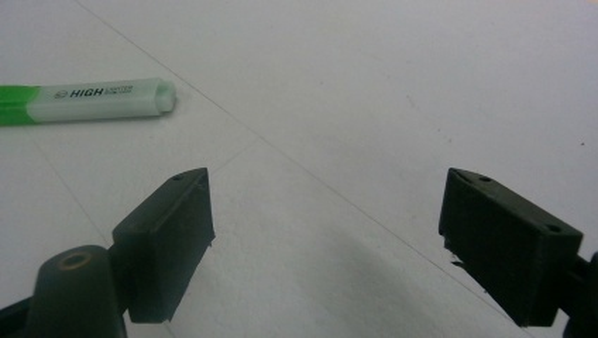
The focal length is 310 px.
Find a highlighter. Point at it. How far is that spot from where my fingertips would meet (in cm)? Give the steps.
Where the fingertips would meet: pixel (322, 186), depth ≈ 11.2 cm
Highlighter: pixel (92, 102), depth ≈ 17.9 cm
Ahead = object depth − fingertip depth = 17.9 − 11.2 = 6.7 cm
Right of the fingertips ≈ -13.0 cm
Down from the fingertips ≈ -4.6 cm
Straight-line distance = √(ahead² + right² + down²) = √(6.7² + (-13.0)² + (-4.6)²) = 15.3 cm
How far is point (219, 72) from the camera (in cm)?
21.5
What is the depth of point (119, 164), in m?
0.168
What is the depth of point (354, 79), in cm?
20.9
